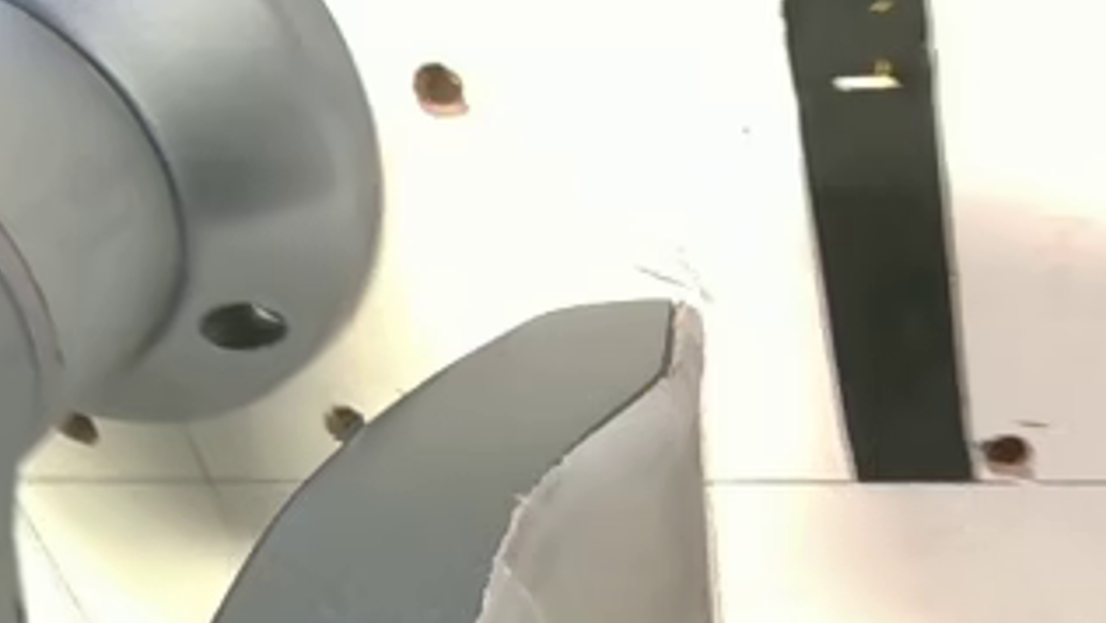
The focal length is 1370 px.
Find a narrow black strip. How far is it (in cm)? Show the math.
Pixel: (841, 22)
Edge pixels: (789, 47), (928, 32)
Size in pixels = √((928 − 789)² + (47 − 32)²) = 140 px
Real size ≈ 1.9 cm
Depth = focal length × real size / size in pixels = 1370 × 1.9 / 140 = 18.6 cm
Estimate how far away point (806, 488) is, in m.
0.231
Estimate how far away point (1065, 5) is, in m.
0.174
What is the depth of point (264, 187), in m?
0.199
